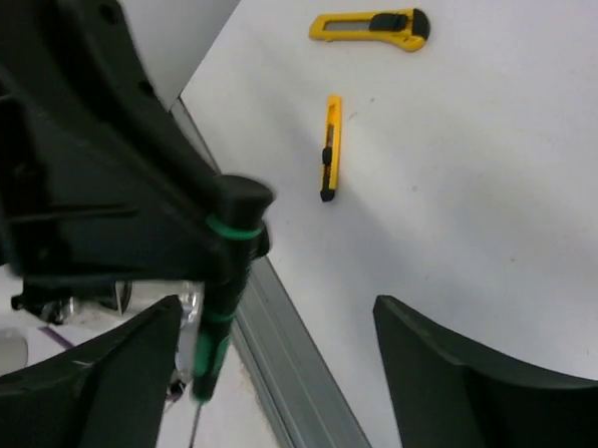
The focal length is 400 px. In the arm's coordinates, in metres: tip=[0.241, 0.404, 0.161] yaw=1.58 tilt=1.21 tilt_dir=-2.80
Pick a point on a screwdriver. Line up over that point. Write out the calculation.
Screwdriver: pixel (218, 291)
Where the gripper would land: (276, 305)
Gap right in the image: about -0.002 m
Gap up in the image: about 0.003 m
Image right, in the arm's axes = (cos(yaw), sin(yaw)) = (cos(1.58), sin(1.58)) = (-0.009, 1.000)
Image up, in the arm's axes = (-sin(yaw), cos(yaw)) = (-1.000, -0.009)
Move = gap right * image right + gap up * image up = -0.002 * (-0.009, 1.000) + 0.003 * (-1.000, -0.009) = (-0.003, -0.002) m
Goal = tip + move = (0.241, 0.404) + (-0.003, -0.002) = (0.238, 0.402) m
Length of the move = sqrt((-0.003)^2 + (-0.002)^2) = 0.004 m
Lined up before the move (within 0.02 m)? 0.004 < 0.02, so yes
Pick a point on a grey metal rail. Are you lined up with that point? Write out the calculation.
Grey metal rail: pixel (296, 380)
Where the gripper would land: (276, 305)
Gap right in the image: about -0.133 m, after correcting for the viewing angle (in raw pixels, the point is right of the landing spot)
Gap up in the image: about -0.048 m
Image right, in the arm's axes = (cos(yaw), sin(yaw)) = (cos(1.58), sin(1.58)) = (-0.009, 1.000)
Image up, in the arm's axes = (-sin(yaw), cos(yaw)) = (-1.000, -0.009)
Move = gap right * image right + gap up * image up = -0.133 * (-0.009, 1.000) + (-0.048) * (-1.000, -0.009) = (0.049, -0.133) m
Goal = tip + move = (0.241, 0.404) + (0.049, -0.133) = (0.290, 0.271) m
Length of the move = sqrt(0.049^2 + (-0.133)^2) = 0.142 m
Lined up (within 0.02 m)? 0.142 >= 0.02, so no
